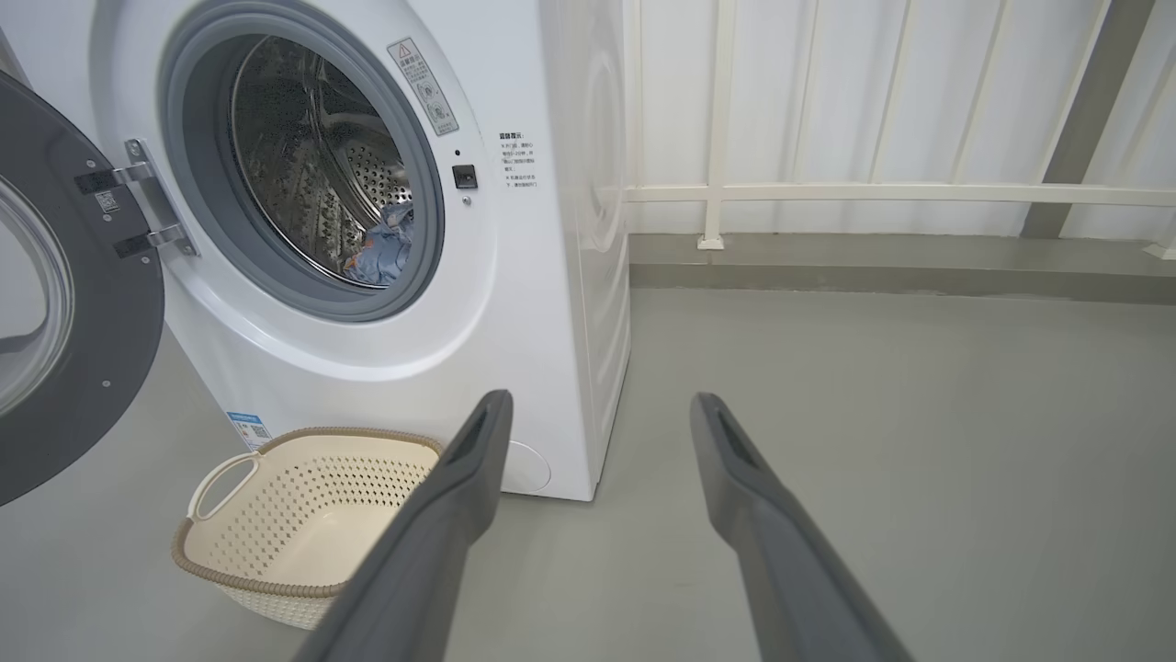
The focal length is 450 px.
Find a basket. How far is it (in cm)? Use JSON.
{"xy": [279, 545], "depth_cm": 61.5}
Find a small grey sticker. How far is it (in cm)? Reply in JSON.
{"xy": [414, 67], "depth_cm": 39.0}
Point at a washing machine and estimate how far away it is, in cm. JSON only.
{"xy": [312, 177], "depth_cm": 70.8}
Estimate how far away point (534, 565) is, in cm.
57.1
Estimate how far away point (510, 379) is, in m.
0.531
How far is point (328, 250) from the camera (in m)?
0.632
